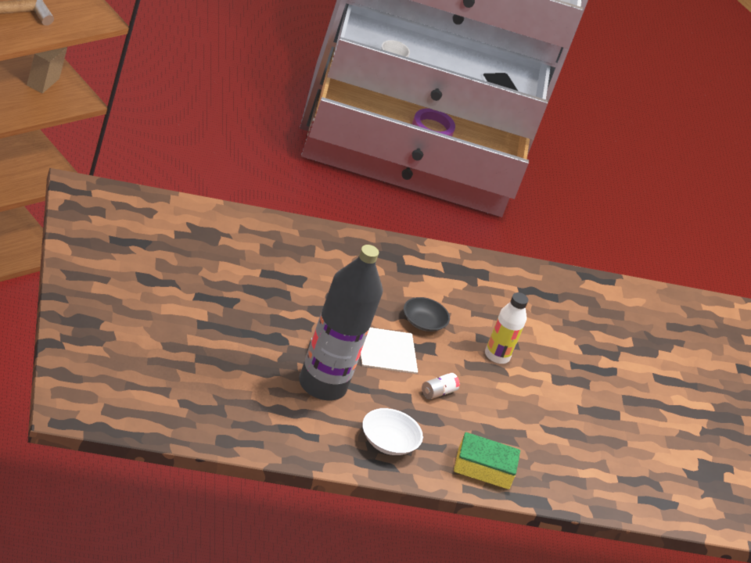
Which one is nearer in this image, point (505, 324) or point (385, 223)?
point (505, 324)

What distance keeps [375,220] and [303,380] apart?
189.4 centimetres

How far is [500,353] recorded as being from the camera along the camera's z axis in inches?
202.74

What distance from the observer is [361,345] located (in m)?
4.904

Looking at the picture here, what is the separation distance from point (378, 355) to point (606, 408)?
430 mm

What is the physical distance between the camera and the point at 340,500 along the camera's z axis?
19.871 ft

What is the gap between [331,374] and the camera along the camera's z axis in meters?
4.922

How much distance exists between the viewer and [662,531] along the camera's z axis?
194.57 inches

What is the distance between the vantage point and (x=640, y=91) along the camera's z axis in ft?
24.798

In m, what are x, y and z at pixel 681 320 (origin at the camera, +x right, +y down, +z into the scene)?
(0.582, 0.075, 5.408)

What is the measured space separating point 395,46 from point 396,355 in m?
1.821

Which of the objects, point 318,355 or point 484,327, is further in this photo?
point 484,327

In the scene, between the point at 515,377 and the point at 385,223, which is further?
the point at 385,223

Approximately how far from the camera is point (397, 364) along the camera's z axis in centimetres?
507.9

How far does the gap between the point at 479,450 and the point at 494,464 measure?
38mm

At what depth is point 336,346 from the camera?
4.881 meters

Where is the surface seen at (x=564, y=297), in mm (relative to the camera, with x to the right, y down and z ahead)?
(356, 30, 5365)
